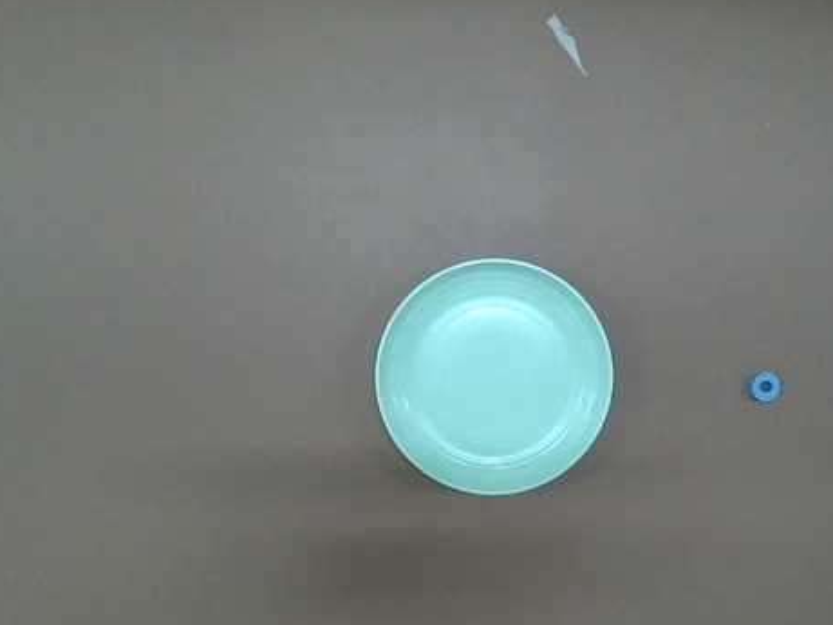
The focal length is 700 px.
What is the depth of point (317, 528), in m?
0.62
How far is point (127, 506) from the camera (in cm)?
61.4
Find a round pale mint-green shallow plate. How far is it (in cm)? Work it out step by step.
Location: (494, 363)
Edge pixels: (376, 376), (611, 376)
Apparent size = 611 − 376 = 235 px
True size ≈ 19.6 cm
Depth = focal length × true size ÷ apparent size = 700 × 19.6 ÷ 235 = 58.4 cm
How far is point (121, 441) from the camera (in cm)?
60.6
